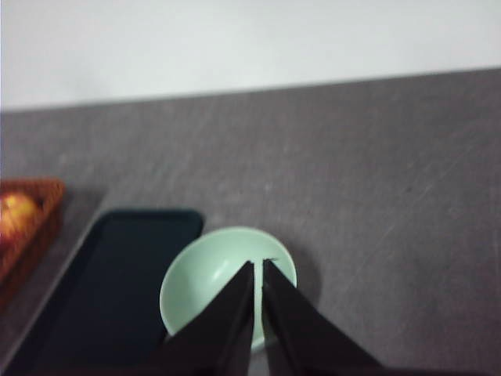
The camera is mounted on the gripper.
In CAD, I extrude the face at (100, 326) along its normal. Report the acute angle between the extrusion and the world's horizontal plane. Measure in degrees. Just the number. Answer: 89
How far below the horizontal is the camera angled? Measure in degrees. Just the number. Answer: 44
